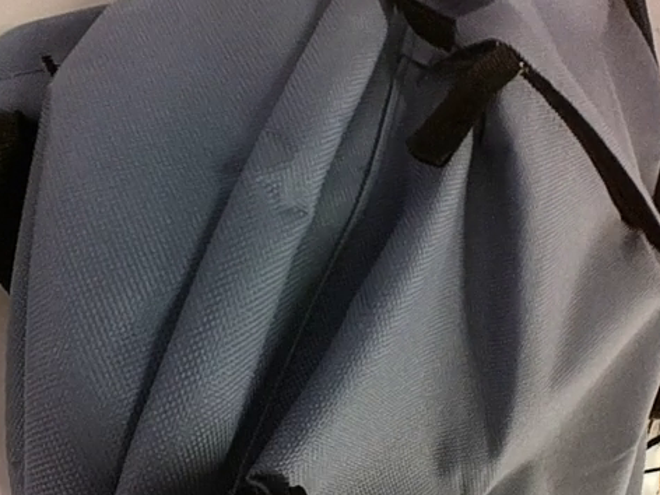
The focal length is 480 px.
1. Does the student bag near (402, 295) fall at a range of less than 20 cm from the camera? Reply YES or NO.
YES
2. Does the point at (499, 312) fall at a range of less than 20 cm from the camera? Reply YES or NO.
YES
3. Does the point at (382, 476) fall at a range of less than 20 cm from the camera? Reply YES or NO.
YES
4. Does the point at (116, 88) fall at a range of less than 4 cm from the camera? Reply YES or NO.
NO
